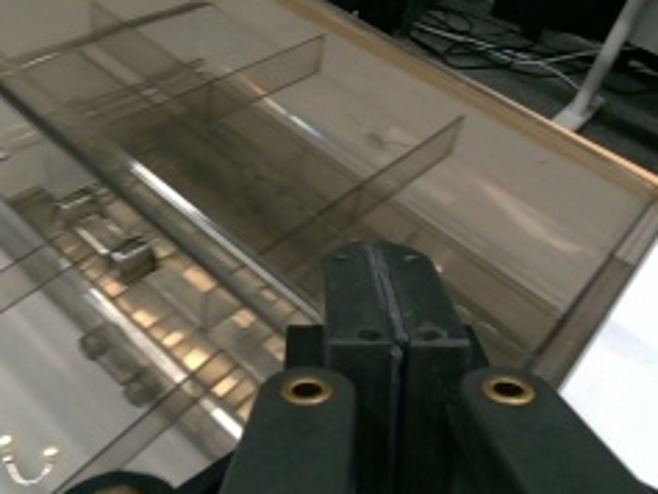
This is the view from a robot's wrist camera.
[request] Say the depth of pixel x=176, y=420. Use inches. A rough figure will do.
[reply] 8 inches
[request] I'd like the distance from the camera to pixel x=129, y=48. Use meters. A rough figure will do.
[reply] 0.24 meters
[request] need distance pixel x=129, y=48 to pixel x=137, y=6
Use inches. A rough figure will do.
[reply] 1 inch
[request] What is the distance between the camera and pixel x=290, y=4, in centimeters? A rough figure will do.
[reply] 26 centimeters
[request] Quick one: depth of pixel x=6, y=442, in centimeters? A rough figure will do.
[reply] 21 centimeters
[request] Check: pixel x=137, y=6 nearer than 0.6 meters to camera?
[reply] yes
